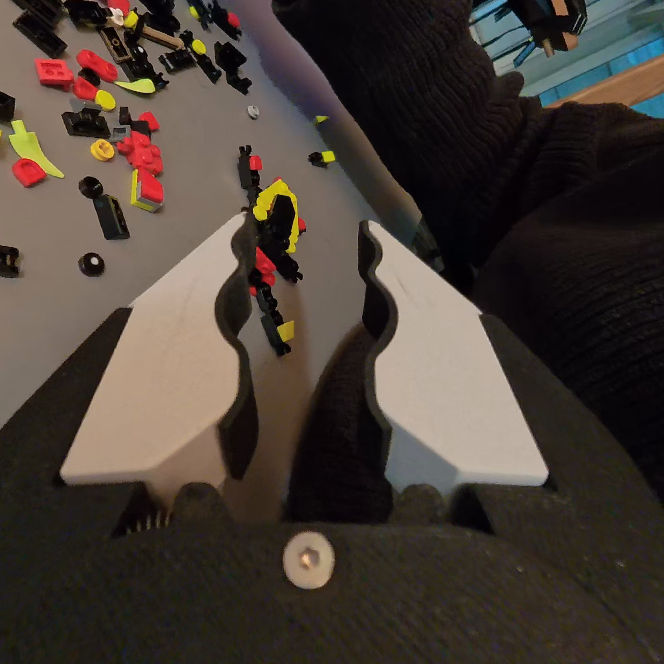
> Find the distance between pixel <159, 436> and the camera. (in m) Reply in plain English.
0.070 m.
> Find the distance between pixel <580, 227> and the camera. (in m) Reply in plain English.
0.244 m.
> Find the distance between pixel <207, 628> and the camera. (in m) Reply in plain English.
0.050 m.
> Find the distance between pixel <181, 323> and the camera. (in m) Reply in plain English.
0.090 m.
